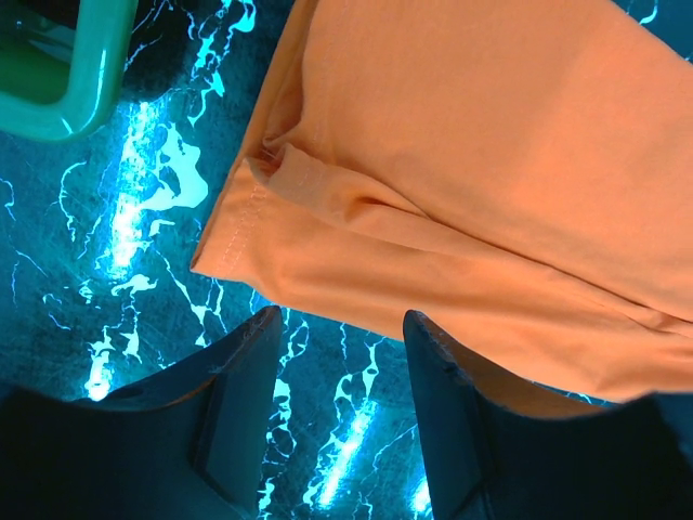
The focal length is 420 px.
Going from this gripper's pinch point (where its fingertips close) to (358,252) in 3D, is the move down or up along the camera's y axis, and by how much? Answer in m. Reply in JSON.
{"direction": "up", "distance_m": 0.025}

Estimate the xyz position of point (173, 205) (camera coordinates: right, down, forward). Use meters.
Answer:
(-0.085, -0.028, 0.204)

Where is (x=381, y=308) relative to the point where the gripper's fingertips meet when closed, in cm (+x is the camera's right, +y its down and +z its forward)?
(2.1, 0.6, 9.3)

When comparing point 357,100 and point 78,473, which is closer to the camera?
point 78,473

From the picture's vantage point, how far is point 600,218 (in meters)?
0.254

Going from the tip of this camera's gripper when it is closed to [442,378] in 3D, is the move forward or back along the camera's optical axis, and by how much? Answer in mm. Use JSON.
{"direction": "back", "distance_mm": 55}

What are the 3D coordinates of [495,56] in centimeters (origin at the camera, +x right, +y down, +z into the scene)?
(7.0, -9.9, 20.0)

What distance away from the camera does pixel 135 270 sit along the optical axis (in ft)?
0.705

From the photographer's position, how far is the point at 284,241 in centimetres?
21.8

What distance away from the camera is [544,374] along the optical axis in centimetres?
28.9

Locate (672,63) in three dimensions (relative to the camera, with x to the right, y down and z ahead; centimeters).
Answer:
(17.0, -10.5, 21.8)

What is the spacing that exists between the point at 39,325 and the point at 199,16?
173mm

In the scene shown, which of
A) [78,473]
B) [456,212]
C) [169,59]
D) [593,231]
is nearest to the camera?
[78,473]

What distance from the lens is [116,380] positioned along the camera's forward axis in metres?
0.242

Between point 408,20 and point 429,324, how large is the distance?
0.139 meters

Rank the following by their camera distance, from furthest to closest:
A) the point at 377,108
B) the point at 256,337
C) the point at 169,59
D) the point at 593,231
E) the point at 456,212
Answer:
the point at 593,231, the point at 456,212, the point at 377,108, the point at 169,59, the point at 256,337

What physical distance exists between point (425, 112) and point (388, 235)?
62mm

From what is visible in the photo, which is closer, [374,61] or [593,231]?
[374,61]

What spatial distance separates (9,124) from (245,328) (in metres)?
0.092

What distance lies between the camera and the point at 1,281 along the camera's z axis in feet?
0.668

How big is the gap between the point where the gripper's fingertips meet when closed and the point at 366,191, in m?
0.075

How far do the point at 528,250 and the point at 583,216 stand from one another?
0.131 ft

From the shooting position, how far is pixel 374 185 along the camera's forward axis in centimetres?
19.9

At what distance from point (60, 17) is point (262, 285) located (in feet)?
0.455

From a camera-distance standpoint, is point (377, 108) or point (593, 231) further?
point (593, 231)

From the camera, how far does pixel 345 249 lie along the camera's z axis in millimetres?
225

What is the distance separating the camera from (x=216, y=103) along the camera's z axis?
0.188 meters
